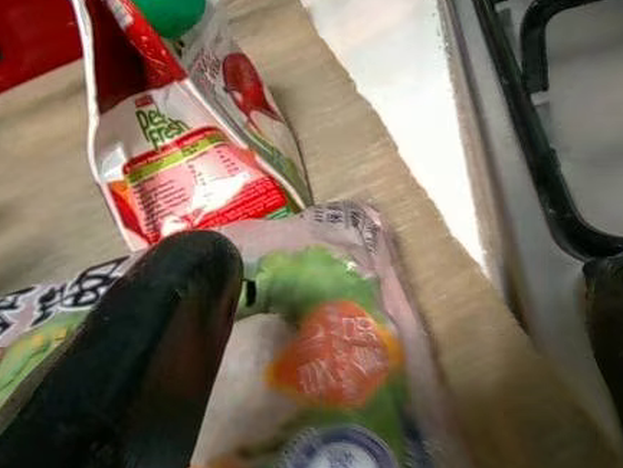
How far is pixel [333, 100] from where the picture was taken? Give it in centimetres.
24.9 cm
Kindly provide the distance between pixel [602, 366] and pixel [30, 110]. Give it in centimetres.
35.7 cm
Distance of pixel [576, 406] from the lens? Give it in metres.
0.112 m
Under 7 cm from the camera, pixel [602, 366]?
No
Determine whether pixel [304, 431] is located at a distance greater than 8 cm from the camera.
Yes
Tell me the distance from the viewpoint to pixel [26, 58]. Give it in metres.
0.350 m
